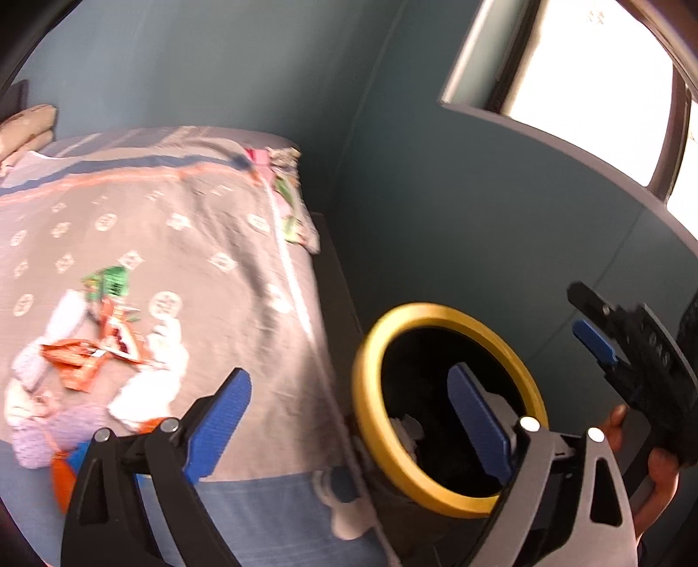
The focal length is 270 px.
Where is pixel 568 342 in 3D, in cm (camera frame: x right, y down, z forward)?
(36.5, 7.6, 33.0)

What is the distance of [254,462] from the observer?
0.197m

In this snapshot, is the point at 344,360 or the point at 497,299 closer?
the point at 497,299

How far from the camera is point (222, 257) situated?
384 millimetres

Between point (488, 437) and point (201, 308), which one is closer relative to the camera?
point (488, 437)

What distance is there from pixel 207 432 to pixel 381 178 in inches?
43.03

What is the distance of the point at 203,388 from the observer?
0.768ft

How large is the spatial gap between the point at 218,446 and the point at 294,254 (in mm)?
425

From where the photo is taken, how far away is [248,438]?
215 millimetres

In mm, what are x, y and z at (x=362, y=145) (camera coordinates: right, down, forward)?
(69, -779, 1229)

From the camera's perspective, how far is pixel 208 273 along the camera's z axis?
353mm

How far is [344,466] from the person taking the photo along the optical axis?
0.229 m

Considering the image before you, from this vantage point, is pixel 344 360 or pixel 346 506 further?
pixel 344 360

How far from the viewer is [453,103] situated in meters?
0.647

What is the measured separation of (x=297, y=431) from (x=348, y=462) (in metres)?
0.062

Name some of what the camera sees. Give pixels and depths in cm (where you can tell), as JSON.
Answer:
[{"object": "yellow-rimmed bin", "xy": [371, 419], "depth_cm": 20.0}, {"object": "green wrapper", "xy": [111, 284]}, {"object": "teal wall", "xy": [436, 196], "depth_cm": 69.3}, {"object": "window", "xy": [589, 79]}]

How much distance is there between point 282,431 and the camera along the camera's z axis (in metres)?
0.231

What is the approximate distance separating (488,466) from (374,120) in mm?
1402
